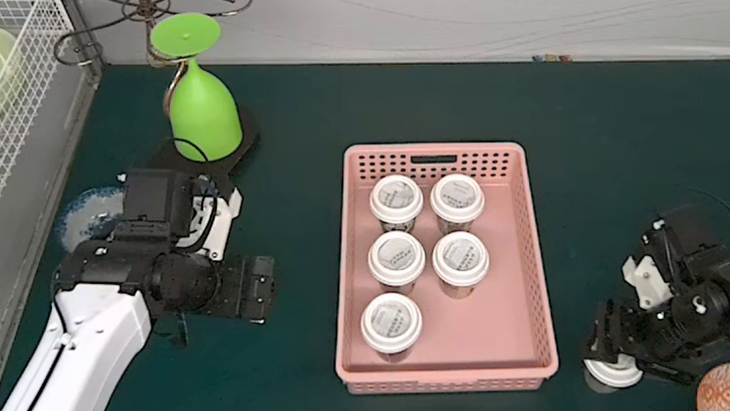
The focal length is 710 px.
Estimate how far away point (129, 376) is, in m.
0.541
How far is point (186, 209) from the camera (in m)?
0.679
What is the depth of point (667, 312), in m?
0.723
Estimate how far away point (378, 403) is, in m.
0.871
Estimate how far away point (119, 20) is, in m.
0.845
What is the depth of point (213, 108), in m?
0.855
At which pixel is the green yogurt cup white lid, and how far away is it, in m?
(396, 201), 0.982 m
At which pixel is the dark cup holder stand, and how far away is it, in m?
(144, 4), 0.851 m
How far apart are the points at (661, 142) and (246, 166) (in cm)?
65.4
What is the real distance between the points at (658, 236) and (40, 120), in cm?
65.0
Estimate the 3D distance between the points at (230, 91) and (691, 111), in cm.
76.2
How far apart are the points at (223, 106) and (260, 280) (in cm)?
23.1
